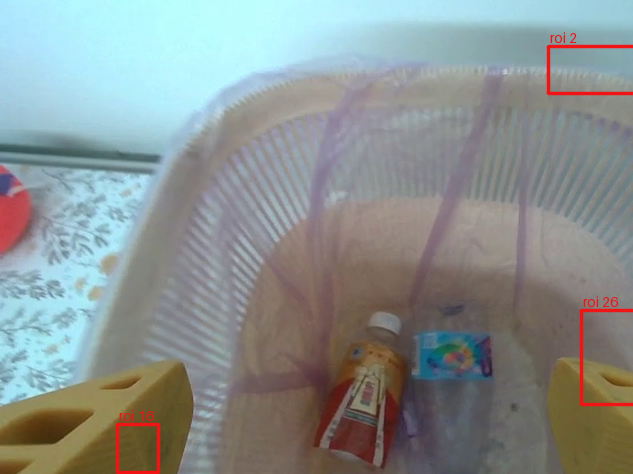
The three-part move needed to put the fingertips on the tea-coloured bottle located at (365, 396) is 2 mm to the left, 217 mm down and 192 mm forward.
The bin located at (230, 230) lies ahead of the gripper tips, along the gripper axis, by 138 mm.
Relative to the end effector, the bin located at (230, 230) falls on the left.
